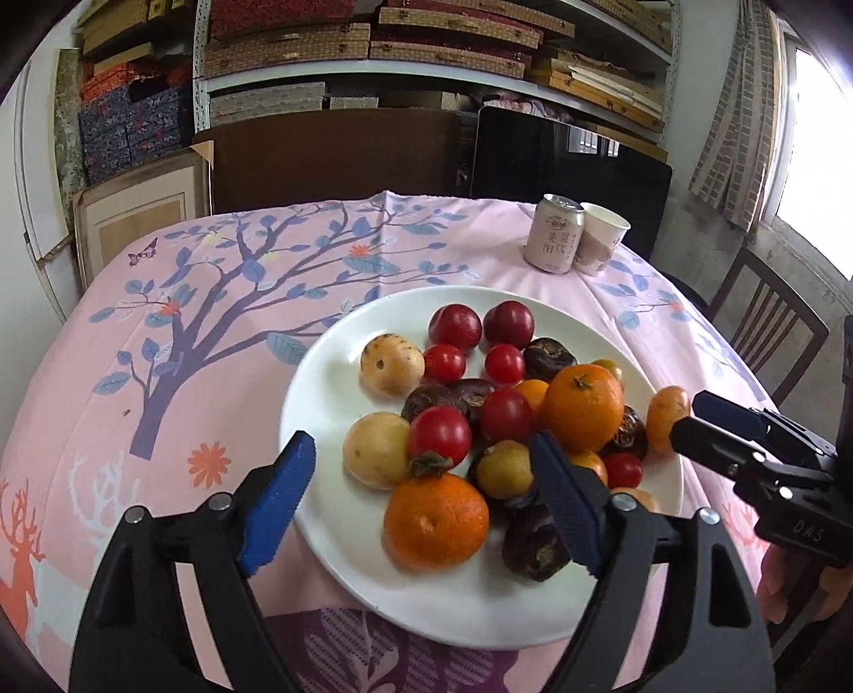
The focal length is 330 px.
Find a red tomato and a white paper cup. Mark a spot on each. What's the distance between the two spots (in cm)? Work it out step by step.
Red tomato: at (440, 432), depth ≈ 13.7 cm
White paper cup: at (605, 227), depth ≈ 34.0 cm
Gap in the image plane ≈ 29.0 cm
Depth gap = 34.0 − 13.7 = 20.3 cm
Distance = √(gap in the image plane² + depth gap²) = √(29.0² + 20.3²) = 35.4 cm
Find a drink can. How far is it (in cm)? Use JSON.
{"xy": [558, 220], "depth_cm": 33.9}
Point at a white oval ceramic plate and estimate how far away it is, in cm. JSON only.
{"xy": [475, 605], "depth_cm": 11.9}
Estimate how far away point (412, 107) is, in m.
0.88
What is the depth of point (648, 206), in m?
1.09
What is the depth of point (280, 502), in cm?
7.7
